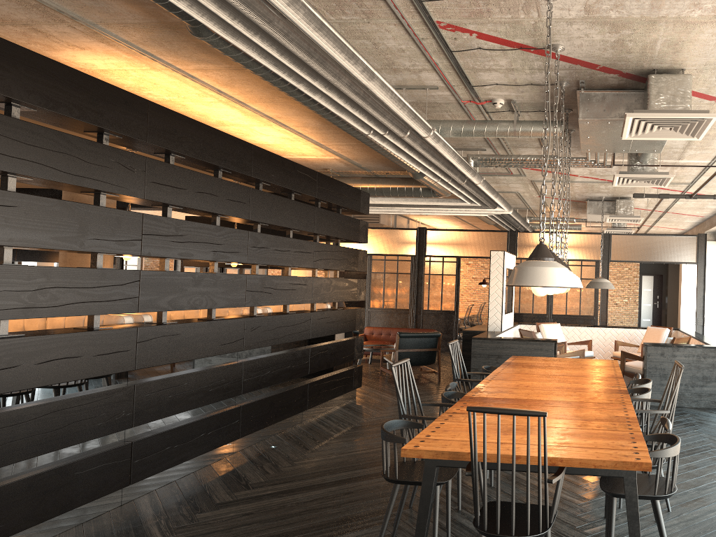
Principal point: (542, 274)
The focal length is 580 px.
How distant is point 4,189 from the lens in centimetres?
316

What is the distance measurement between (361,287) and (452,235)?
15.9 feet

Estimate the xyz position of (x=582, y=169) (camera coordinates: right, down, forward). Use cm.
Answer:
(52, -136, 758)

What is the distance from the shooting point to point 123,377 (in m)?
3.89

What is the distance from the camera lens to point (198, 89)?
4803 mm

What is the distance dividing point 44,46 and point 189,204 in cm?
134

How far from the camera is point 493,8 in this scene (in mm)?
3247

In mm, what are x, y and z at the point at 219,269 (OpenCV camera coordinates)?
(-4877, -73, 8793)

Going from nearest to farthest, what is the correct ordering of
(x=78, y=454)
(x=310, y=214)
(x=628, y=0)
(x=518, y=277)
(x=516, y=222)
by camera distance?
(x=518, y=277) < (x=628, y=0) < (x=78, y=454) < (x=310, y=214) < (x=516, y=222)

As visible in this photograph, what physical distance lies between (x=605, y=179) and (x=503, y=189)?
192cm

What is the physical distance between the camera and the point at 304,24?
8.58ft

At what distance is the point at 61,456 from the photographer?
345 cm

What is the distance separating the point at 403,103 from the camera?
3864mm

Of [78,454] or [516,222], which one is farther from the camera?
[516,222]

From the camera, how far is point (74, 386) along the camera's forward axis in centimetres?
353

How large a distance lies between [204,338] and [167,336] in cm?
41

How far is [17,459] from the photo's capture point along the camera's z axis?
3.13 m

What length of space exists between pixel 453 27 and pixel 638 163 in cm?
303

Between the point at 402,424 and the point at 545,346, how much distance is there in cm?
455

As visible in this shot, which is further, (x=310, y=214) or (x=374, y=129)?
(x=310, y=214)

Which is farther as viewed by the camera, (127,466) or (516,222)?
(516,222)

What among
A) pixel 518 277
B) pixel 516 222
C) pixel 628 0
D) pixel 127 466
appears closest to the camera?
pixel 518 277

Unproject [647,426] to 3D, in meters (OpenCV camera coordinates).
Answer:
(0.74, 1.07, 4.09)
